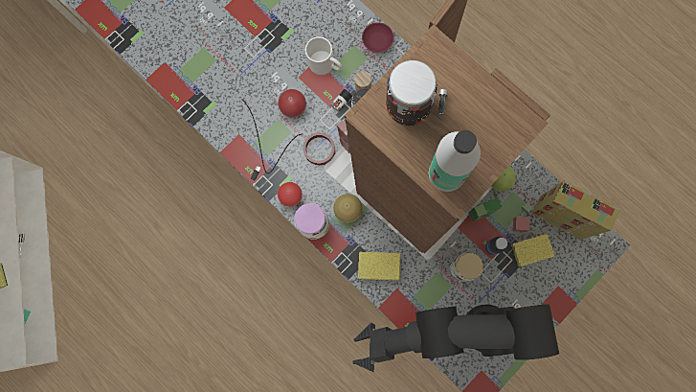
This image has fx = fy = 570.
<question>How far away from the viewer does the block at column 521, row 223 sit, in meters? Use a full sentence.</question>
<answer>Relative to the camera, the block at column 521, row 223 sits at a depth of 1.56 meters.</answer>
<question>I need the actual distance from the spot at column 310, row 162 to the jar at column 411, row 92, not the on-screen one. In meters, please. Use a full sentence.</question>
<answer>The straight-line distance between the spot at column 310, row 162 and the jar at column 411, row 92 is 0.81 meters.</answer>
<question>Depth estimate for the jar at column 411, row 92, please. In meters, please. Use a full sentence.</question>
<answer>The estimated depth of the jar at column 411, row 92 from the camera is 0.88 meters.</answer>
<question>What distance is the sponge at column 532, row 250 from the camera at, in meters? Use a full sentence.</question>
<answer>The sponge at column 532, row 250 appears at a camera distance of 1.55 meters.</answer>
